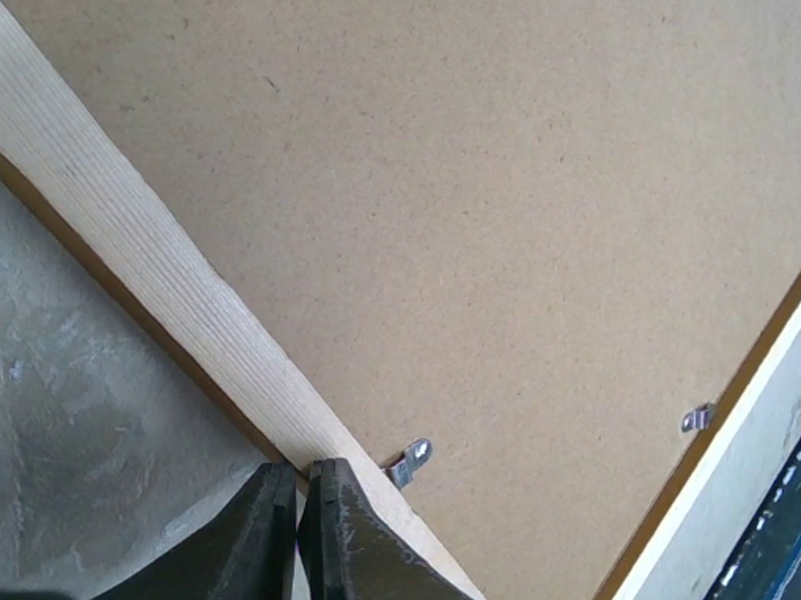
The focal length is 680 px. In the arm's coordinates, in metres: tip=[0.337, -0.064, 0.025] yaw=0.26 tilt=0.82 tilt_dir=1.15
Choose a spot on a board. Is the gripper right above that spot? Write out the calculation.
Board: at (499, 177)
Spot straight below the gripper: (284, 462)
Gap right in the image: about 0.065 m
Gap up in the image: about 0.065 m
Image right, in the arm's axes = (cos(yaw), sin(yaw)) = (cos(0.26), sin(0.26)) = (0.966, 0.257)
Image up, in the arm's axes = (-sin(yaw), cos(yaw)) = (-0.257, 0.966)
Move = gap right * image right + gap up * image up = 0.065 * (0.966, 0.257) + 0.065 * (-0.257, 0.966) = (0.046, 0.079) m
New position = tip + move = (0.337, -0.064) + (0.046, 0.079) = (0.383, 0.015) m
Distance to move = sqrt(0.046^2 + 0.079^2) = 0.091 m
Lined up (within 0.02 m)? 0.091 >= 0.02, so no
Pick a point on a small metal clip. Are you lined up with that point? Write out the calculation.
Small metal clip: at (416, 455)
Spot straight below the gripper: (284, 462)
Gap right in the image: about 0.041 m
Gap up in the image: about -0.007 m
Image right, in the arm's axes = (cos(yaw), sin(yaw)) = (cos(0.26), sin(0.26)) = (0.966, 0.257)
Image up, in the arm's axes = (-sin(yaw), cos(yaw)) = (-0.257, 0.966)
Move = gap right * image right + gap up * image up = 0.041 * (0.966, 0.257) + (-0.007) * (-0.257, 0.966) = (0.041, 0.004) m
New position = tip + move = (0.337, -0.064) + (0.041, 0.004) = (0.378, -0.060) m
Distance to move = sqrt(0.041^2 + 0.004^2) = 0.041 m
Lined up (within 0.02 m)? 0.041 >= 0.02, so no
